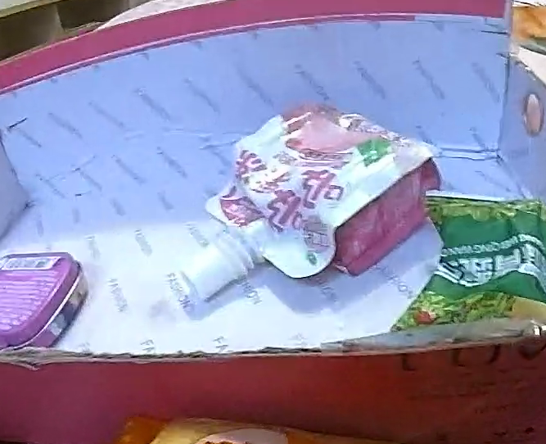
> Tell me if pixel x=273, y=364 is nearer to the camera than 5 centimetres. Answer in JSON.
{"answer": false}
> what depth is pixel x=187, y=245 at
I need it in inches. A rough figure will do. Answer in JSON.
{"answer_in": 8}
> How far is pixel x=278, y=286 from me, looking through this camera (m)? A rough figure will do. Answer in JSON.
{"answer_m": 0.18}
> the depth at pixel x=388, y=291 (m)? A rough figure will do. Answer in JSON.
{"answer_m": 0.17}
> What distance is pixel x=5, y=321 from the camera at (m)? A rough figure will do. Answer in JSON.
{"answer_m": 0.17}
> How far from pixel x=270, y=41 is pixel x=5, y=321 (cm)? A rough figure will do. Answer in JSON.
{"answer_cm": 16}
